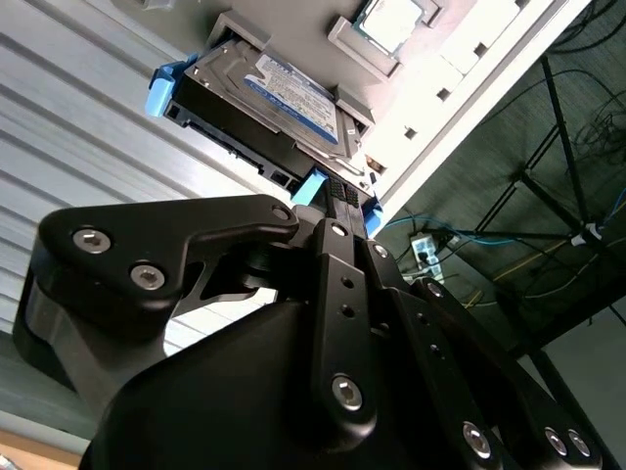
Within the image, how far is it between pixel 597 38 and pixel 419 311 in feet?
4.37

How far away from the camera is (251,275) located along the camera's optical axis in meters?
0.12

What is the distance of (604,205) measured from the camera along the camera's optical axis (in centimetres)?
130.2

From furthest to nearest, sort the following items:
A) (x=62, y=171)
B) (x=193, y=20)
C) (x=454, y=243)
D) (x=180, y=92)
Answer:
(x=454, y=243) → (x=62, y=171) → (x=193, y=20) → (x=180, y=92)

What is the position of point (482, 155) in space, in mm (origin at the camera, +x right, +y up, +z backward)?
(540, 246, -1216)

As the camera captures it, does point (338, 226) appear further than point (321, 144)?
No

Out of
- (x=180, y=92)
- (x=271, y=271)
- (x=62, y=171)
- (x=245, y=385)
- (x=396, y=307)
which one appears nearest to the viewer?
(x=245, y=385)

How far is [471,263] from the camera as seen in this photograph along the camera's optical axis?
55.34 inches

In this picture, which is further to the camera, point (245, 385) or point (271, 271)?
point (271, 271)

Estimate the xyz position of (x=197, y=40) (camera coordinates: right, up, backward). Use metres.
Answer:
(-0.086, 0.144, -0.287)

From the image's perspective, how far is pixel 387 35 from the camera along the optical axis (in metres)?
0.27

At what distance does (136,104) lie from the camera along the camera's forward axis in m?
0.32

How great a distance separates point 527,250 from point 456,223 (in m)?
0.29

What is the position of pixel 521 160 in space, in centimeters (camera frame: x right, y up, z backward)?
(66.9, 23.3, -122.2)

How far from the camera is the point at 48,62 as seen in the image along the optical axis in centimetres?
30.0

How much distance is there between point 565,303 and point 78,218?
5.911ft

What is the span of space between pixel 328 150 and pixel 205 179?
19.3cm

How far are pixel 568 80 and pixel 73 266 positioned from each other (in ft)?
4.49

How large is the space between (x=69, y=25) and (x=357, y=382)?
1.119ft

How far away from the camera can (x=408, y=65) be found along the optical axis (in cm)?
29.1

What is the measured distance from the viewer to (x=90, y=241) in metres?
0.07

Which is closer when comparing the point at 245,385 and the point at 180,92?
the point at 245,385

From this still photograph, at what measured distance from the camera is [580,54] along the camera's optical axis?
3.494 ft
